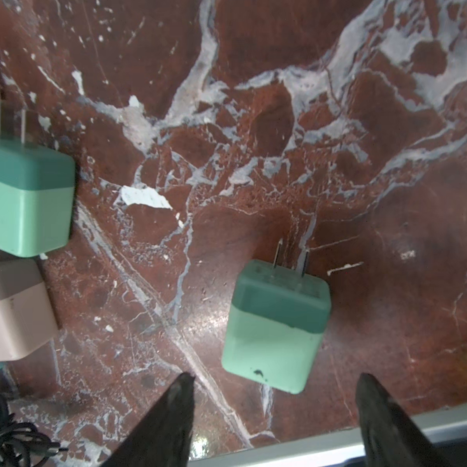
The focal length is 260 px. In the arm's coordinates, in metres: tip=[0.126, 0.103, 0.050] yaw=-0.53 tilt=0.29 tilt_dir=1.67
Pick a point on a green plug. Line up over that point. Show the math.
Green plug: at (280, 307)
Going straight down, the gripper lands at: (276, 350)
Offset right in the picture ~ 0.001 m
Offset up in the picture ~ 0.019 m
Picture right, in the arm's axes = (cos(yaw), sin(yaw)) = (cos(-0.53), sin(-0.53)) = (0.863, -0.506)
Picture up, in the arm's axes = (-sin(yaw), cos(yaw)) = (0.506, 0.863)
Move = offset right * picture right + offset up * picture up = 0.001 * (0.863, -0.506) + 0.019 * (0.506, 0.863) = (0.010, 0.016) m
Target = tip + move = (0.126, 0.103) + (0.010, 0.016) = (0.136, 0.119) m
Length of the move = sqrt(0.010**2 + 0.016**2) = 0.019 m
Lined up before moving (within 0.02 m)? 0.019 < 0.02, so yes
